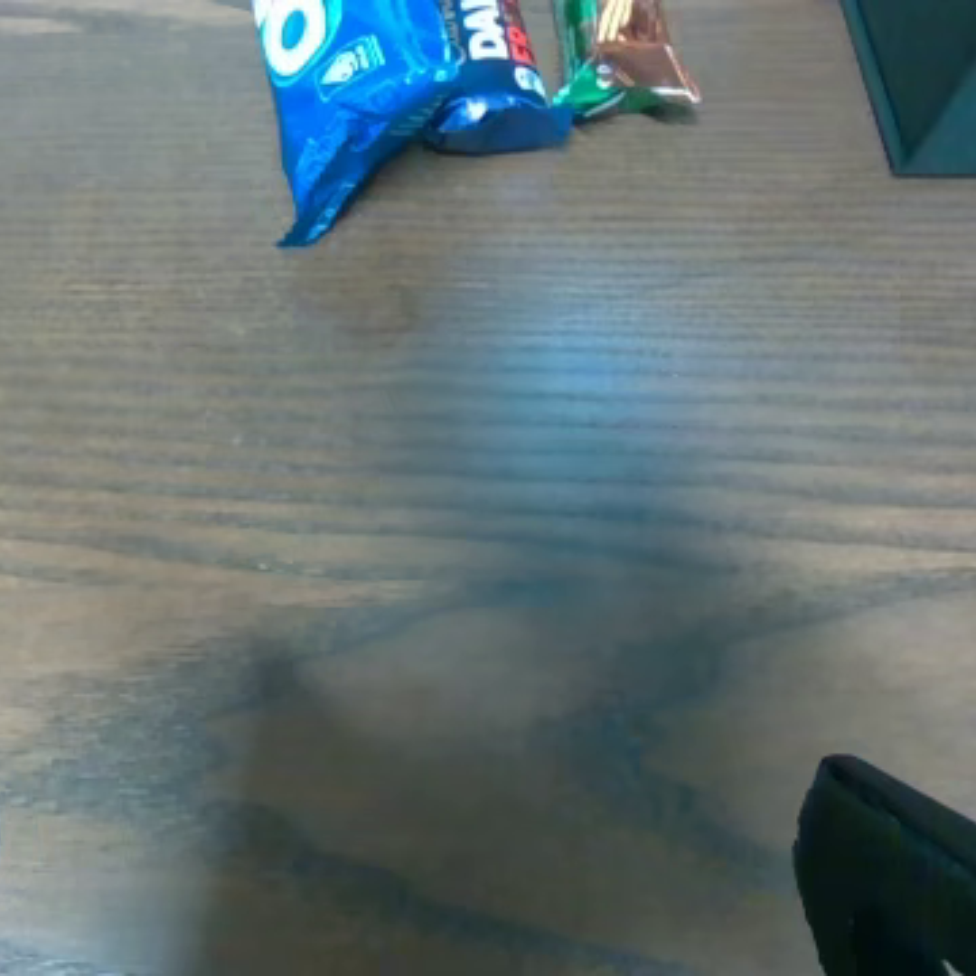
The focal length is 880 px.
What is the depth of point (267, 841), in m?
0.165
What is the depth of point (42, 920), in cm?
16.1
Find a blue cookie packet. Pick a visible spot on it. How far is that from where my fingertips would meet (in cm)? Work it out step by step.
Where the fingertips would meet: at (378, 801), depth ≈ 9.5 cm
Blue cookie packet: at (359, 52), depth ≈ 19.7 cm
Forward = object depth - fingertip depth = 19.7 - 9.5 = 10.2 cm
Right of the fingertips ≈ -0.5 cm
Down from the fingertips ≈ -13.2 cm
Straight-line distance = √(forward² + right² + down²) = √(10.2² + (-0.5)² + (-13.2)²) = 16.7 cm
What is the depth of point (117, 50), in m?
0.261
